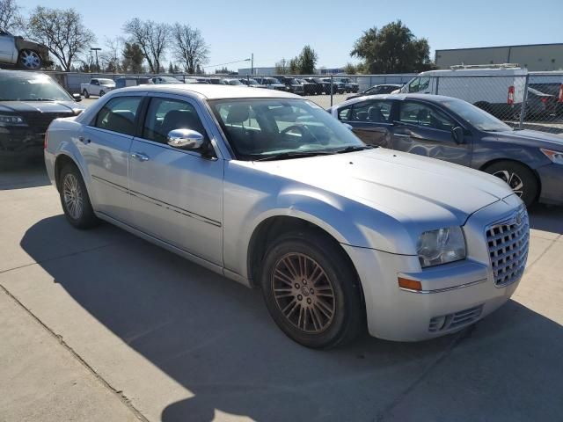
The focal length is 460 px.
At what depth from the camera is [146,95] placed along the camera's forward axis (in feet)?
13.7

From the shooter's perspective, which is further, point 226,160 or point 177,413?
point 226,160

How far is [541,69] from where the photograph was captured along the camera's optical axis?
191ft

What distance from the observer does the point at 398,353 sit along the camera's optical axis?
9.59 ft

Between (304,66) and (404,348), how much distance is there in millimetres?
71198

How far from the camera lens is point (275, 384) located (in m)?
2.61

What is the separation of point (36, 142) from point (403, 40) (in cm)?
6554

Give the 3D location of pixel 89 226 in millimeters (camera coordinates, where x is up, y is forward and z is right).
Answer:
(-170, 5078, -2118)

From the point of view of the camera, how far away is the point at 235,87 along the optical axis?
4.27 meters

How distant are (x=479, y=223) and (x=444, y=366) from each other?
35.0 inches

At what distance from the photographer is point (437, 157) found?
6652mm

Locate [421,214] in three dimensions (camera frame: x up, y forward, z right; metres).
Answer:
(-0.02, 2.58, 0.78)

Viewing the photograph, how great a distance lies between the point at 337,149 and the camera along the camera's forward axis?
3.81 metres

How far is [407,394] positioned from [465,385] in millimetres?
358

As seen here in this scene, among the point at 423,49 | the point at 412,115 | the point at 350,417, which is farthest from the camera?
the point at 423,49

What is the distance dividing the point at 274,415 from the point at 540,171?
5.12 meters

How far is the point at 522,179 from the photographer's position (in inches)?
239

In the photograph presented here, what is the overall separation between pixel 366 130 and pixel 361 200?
5045mm

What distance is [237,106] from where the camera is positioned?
12.4 ft

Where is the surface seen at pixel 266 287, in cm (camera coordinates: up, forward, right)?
(-52, 311, -10)

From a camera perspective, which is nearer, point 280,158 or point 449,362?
point 449,362

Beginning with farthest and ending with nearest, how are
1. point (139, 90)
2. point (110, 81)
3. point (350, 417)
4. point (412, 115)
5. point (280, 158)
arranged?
point (110, 81) > point (412, 115) > point (139, 90) > point (280, 158) > point (350, 417)
